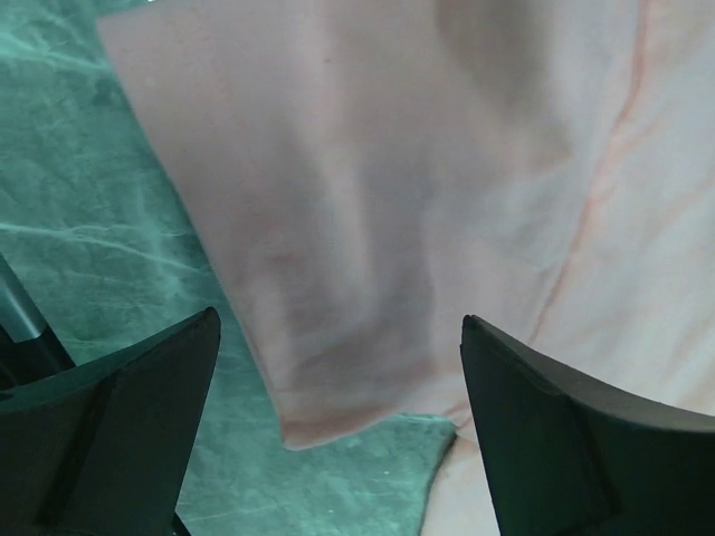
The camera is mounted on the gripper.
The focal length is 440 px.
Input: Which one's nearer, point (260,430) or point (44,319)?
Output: Point (44,319), it seems.
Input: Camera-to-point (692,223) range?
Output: Maybe 18 cm.
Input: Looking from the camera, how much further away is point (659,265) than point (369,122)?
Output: Around 5 cm, I think.
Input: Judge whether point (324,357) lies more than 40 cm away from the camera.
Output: nope
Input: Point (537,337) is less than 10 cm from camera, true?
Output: nope
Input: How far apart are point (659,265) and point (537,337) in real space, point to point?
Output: 6 cm or so.
